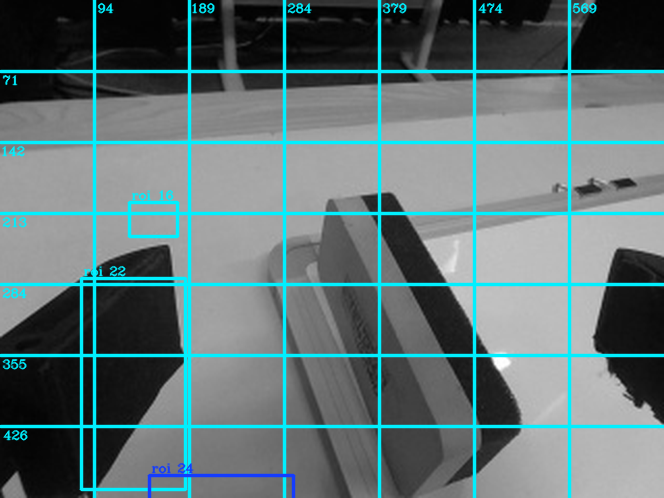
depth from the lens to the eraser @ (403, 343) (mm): 140
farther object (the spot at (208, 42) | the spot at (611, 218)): spot at (208, 42)
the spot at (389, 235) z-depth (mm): 173
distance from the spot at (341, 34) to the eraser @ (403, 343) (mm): 2103
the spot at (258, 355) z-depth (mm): 198
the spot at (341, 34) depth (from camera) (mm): 1998
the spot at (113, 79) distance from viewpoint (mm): 1520
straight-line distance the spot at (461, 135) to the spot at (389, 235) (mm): 205
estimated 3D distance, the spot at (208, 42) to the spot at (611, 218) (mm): 1822
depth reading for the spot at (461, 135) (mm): 343
